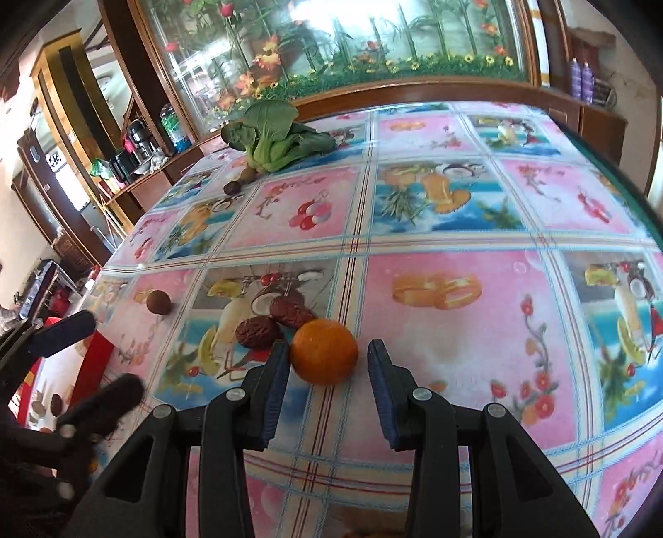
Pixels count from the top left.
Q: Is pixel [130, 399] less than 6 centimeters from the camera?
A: Nope.
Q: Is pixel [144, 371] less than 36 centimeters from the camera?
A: Yep.
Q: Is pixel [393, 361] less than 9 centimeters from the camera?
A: Nope.
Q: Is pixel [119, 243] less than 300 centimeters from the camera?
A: Yep.
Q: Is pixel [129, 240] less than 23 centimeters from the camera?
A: Nope.
